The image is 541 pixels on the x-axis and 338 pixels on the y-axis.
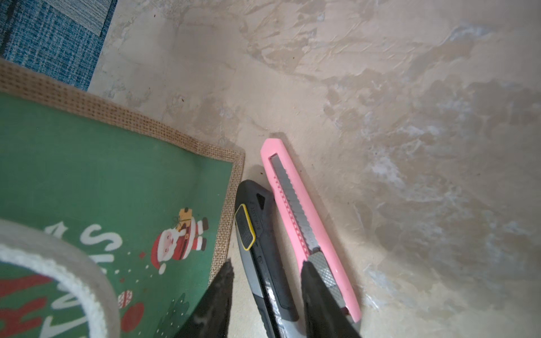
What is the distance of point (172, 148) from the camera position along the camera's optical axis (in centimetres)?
15.6

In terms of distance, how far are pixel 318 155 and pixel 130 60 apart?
0.386 m

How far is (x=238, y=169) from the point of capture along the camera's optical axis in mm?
197

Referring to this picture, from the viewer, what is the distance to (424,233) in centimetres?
12.4

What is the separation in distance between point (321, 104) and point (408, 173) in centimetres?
8.4

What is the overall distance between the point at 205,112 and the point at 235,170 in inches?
3.47

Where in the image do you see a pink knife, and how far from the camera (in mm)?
(295, 211), 156 mm

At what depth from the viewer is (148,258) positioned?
0.137 m

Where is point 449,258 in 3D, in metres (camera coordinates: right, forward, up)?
(0.113, 0.117, -0.053)

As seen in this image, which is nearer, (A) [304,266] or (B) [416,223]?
(A) [304,266]

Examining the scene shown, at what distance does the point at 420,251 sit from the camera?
0.124 metres

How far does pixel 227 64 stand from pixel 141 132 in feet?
0.466

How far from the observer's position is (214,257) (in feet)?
0.623

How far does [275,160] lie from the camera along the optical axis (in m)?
0.172

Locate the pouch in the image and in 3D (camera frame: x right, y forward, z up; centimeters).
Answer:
[117,175], at (-9.6, 12.1, -0.5)

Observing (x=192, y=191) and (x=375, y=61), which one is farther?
(x=192, y=191)

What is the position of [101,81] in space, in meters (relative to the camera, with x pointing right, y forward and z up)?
(-0.338, 0.387, 0.163)

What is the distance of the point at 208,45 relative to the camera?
0.253 meters

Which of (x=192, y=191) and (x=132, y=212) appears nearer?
(x=132, y=212)
